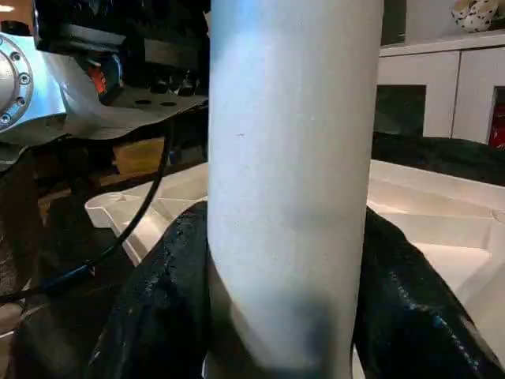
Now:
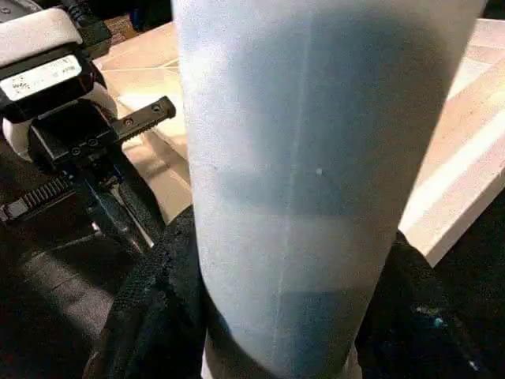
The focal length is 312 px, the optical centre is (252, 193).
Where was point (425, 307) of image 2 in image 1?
on the gripper
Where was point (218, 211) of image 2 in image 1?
moved
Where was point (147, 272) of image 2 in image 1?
on the gripper
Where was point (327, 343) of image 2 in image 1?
on the gripper
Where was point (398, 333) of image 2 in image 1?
on the gripper
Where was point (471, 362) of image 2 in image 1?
on the gripper
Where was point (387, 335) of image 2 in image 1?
on the gripper
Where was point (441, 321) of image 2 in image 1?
on the gripper
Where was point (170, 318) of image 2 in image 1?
on the gripper
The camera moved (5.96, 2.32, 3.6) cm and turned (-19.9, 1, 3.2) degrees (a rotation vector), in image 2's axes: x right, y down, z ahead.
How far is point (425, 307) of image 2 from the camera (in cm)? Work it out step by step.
Match in image 1: it moves with the camera, so can't triangulate
Estimated depth ~ 6.2 cm
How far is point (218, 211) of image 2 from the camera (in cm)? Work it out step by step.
Match in image 1: it moved, so can't triangulate
Estimated depth ~ 5.6 cm
